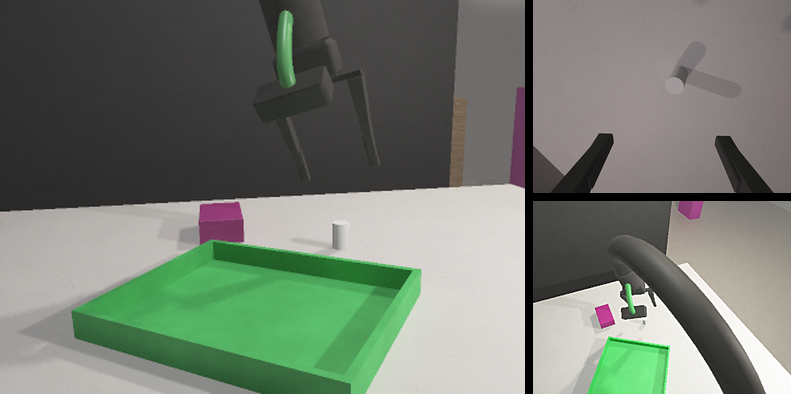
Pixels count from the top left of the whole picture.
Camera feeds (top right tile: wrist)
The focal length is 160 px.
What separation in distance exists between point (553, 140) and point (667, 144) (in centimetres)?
23.0

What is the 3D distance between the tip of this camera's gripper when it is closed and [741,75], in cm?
9.9

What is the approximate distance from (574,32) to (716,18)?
0.485 ft

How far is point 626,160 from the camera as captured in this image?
0.921 ft

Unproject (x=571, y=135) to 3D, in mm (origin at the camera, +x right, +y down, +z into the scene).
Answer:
(-159, 69, 286)

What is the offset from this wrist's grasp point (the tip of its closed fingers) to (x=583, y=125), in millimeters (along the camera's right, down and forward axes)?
(-126, 17, 149)

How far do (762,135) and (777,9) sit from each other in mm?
127

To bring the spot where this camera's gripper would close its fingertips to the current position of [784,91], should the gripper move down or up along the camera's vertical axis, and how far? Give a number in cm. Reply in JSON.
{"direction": "up", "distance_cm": 3.4}

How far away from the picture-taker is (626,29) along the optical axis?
161 millimetres

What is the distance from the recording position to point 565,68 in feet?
0.685

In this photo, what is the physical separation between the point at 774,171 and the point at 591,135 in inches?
10.53

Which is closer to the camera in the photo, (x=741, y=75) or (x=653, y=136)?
(x=741, y=75)

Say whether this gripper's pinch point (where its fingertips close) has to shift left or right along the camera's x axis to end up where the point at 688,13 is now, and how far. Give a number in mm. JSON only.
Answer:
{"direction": "right", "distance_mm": 21}

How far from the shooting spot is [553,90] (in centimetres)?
23.6

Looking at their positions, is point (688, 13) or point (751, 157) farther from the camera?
point (751, 157)

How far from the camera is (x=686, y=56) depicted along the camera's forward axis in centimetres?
16.0

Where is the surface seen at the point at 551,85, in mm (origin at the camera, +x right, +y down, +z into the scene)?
(-157, -16, 232)

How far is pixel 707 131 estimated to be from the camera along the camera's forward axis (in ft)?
0.658

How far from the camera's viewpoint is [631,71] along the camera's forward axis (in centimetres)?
18.5

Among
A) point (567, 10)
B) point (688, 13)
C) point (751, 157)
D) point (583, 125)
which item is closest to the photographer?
point (688, 13)

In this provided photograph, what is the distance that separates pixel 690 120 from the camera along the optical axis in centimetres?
19.8

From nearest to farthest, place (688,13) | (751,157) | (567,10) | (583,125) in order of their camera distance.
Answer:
(688,13) → (567,10) → (751,157) → (583,125)

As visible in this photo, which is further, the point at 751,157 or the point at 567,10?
the point at 751,157

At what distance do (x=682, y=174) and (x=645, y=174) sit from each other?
0.069 metres

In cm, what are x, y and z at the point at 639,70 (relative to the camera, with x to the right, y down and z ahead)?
(-2.5, -2.8, 18.2)

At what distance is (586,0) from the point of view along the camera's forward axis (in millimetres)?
157

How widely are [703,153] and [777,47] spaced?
0.152m
